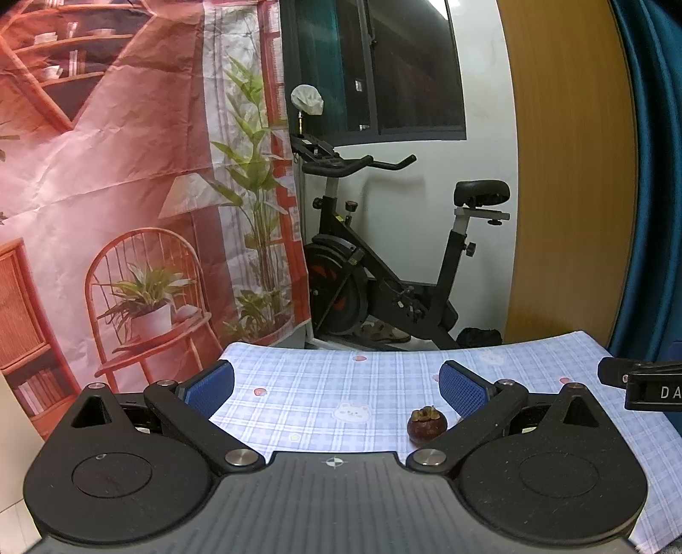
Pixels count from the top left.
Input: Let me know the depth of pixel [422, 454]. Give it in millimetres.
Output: Seen from the camera, pixel [422, 454] lies at a depth of 62 millimetres.
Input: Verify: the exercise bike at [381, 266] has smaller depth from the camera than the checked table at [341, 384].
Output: no
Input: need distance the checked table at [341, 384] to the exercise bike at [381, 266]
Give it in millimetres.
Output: In the real scene, the checked table at [341, 384] and the exercise bike at [381, 266] are separated by 778 millimetres, point to point.
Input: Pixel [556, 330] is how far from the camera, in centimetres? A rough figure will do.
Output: The z-distance from the camera to pixel [556, 330] is 68 centimetres.
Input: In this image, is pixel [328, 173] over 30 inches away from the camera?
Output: yes
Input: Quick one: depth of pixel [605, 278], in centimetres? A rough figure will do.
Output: Pixel [605, 278] is at a depth of 56 centimetres.
